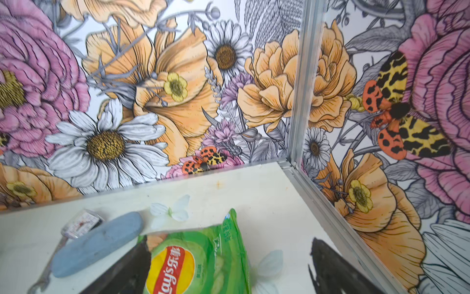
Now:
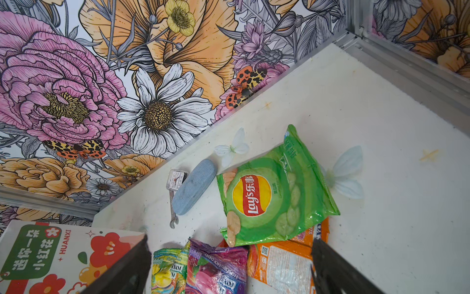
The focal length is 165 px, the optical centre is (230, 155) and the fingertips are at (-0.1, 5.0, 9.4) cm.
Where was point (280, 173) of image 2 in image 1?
[210, 255]
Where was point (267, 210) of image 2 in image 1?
out of view
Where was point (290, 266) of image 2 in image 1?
out of view
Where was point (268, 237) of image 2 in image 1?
out of view
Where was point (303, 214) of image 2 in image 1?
out of view
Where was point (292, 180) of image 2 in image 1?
[219, 266]
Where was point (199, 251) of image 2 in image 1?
out of view
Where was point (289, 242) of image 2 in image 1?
out of view
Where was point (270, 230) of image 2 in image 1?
out of view
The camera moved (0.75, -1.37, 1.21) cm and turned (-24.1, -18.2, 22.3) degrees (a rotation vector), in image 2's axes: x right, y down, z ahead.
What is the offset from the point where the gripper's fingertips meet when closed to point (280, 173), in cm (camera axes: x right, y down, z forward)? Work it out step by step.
In image 1: (210, 255)
Lens distortion: small
Without the rotation = (210, 255) rotated by (24.1, 18.2, -22.3) degrees = (285, 169)
Parallax in x = 285 - 280 = 5 px, too small to triangulate
Estimated depth: about 31.8 cm
Right of the camera: about 9.7 cm
Down from the camera: about 3.3 cm
Offset = (right, down, depth) - fingertips = (9.7, 3.3, 31.8) - (-0.1, 5.0, 9.4) = (9.8, -1.7, 22.4) cm
Between the fingers? no
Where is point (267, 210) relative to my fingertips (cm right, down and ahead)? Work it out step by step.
In image 1: out of view, so can't triangulate
Estimated depth: about 29.4 cm
Right of the camera: about 6.6 cm
Down from the camera: about 9.1 cm
Offset = (right, down, depth) - fingertips = (6.6, 9.1, 29.4) - (-0.1, 5.0, 9.4) = (6.7, 4.1, 20.0) cm
Between the fingers? no
